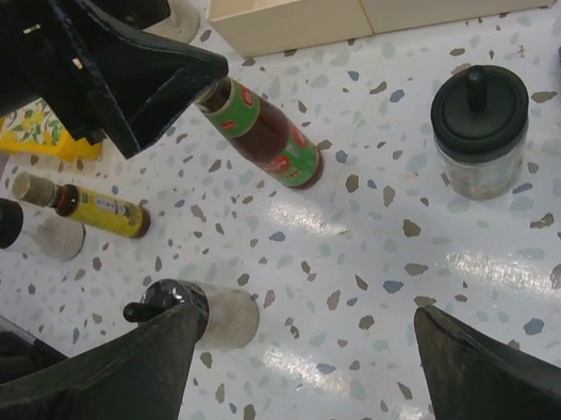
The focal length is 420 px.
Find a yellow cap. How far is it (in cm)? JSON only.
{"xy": [33, 189], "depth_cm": 40.4}
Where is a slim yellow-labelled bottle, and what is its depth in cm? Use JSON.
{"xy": [111, 214], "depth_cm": 47.9}
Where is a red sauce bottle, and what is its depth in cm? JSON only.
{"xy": [252, 123], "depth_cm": 33.2}
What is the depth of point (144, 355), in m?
0.101
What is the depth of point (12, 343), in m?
0.594
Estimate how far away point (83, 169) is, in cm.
60.5
